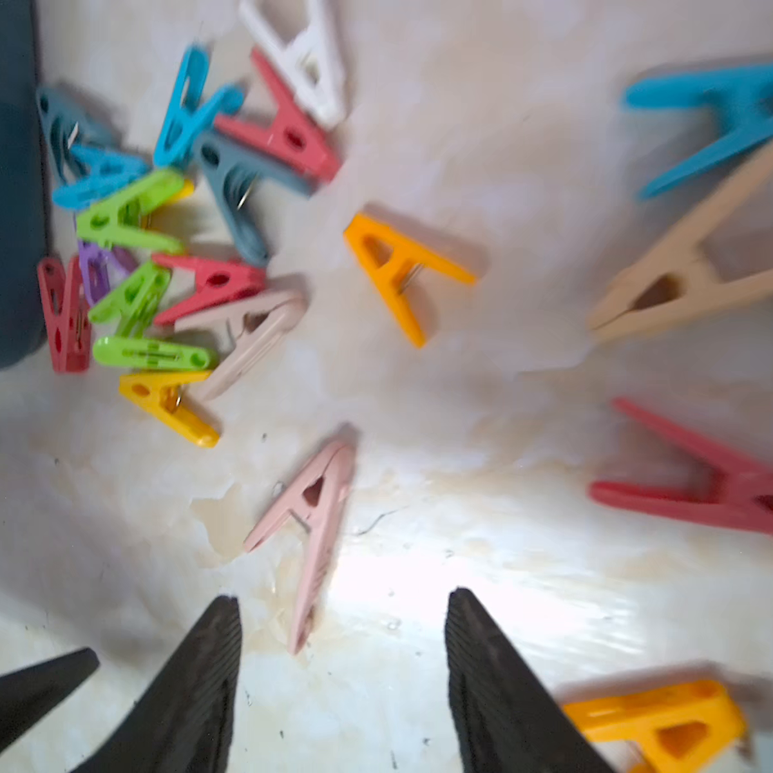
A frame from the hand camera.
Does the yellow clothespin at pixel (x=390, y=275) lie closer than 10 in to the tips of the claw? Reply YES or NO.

YES

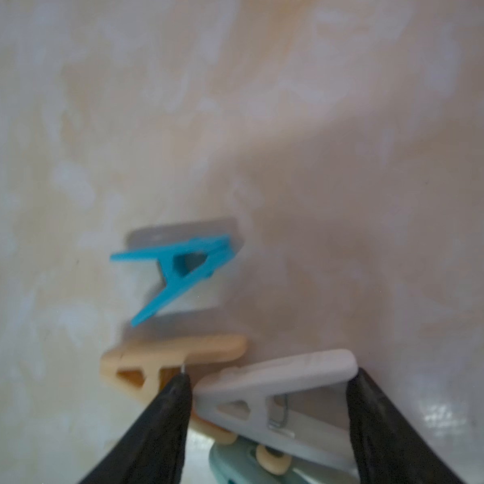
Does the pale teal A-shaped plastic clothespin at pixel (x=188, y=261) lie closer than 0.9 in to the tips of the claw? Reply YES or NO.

NO

